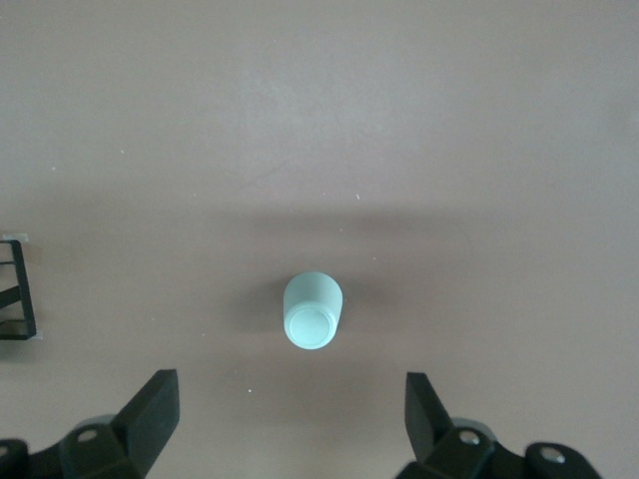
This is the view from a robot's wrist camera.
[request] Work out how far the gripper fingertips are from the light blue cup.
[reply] Right now, the light blue cup is 25.1 cm from the gripper tips.
